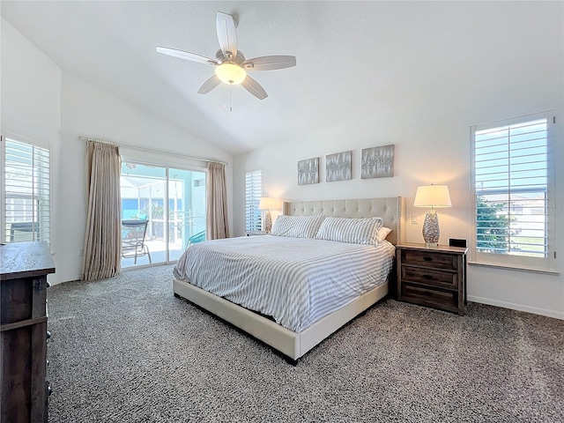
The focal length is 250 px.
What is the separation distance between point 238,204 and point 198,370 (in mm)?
4579

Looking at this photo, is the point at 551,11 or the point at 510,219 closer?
the point at 551,11

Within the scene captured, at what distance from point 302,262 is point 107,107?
4.44 meters

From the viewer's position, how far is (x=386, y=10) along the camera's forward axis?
2.19m

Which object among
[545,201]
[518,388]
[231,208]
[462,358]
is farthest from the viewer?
[231,208]

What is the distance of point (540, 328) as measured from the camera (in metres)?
2.35

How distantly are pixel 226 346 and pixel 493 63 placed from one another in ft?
12.6

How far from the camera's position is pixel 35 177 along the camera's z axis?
130 inches

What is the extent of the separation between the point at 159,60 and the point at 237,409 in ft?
12.9

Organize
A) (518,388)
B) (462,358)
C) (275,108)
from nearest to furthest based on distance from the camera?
(518,388) < (462,358) < (275,108)

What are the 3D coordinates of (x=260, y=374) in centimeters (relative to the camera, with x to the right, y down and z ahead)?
(-15, 114, 173)

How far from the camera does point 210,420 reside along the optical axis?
136cm

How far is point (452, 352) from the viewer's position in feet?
6.48

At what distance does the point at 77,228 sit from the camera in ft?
13.1

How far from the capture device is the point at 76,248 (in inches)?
157

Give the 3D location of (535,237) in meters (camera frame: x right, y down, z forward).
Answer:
(2.71, 0.28, 2.64)

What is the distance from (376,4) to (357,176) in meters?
2.27

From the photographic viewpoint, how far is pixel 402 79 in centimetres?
297

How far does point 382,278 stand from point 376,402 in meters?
1.69

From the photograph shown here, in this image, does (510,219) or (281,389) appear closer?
(281,389)

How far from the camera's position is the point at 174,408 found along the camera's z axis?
1441mm

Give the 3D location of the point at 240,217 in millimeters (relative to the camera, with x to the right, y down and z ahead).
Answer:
(-1028, 141, 6055)

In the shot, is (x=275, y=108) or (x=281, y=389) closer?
(x=281, y=389)
